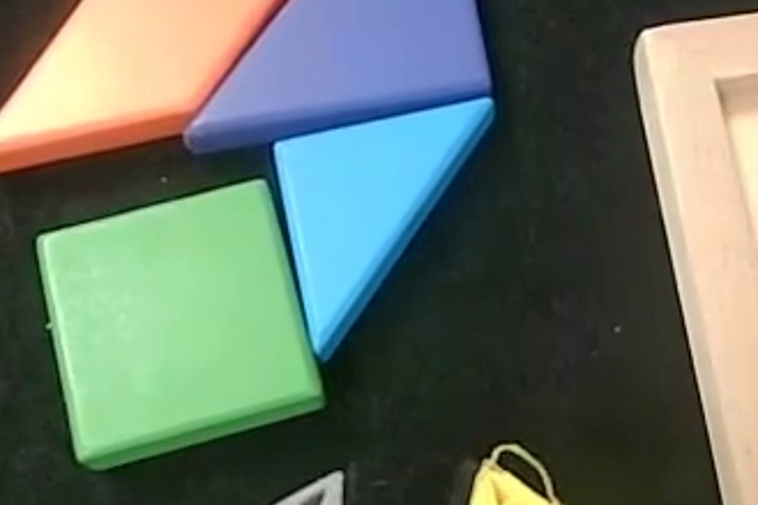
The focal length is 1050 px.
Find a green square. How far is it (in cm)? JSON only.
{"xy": [173, 300], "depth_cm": 14.6}
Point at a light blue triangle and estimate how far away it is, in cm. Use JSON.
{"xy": [358, 185], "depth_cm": 15.1}
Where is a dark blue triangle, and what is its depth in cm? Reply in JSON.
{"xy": [379, 38], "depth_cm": 15.6}
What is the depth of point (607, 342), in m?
0.156
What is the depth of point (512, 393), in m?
0.154
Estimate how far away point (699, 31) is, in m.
0.162
